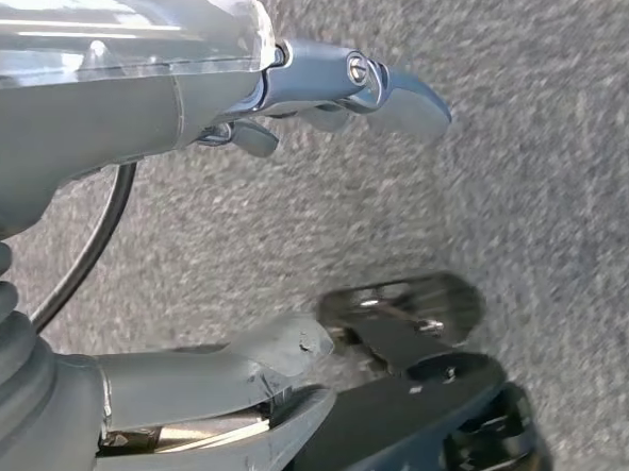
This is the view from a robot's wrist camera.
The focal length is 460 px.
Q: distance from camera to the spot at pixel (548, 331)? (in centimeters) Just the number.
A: 17.0
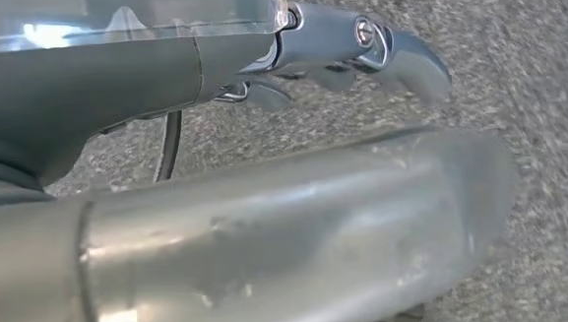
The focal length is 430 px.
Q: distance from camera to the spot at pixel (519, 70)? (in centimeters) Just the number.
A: 18.1
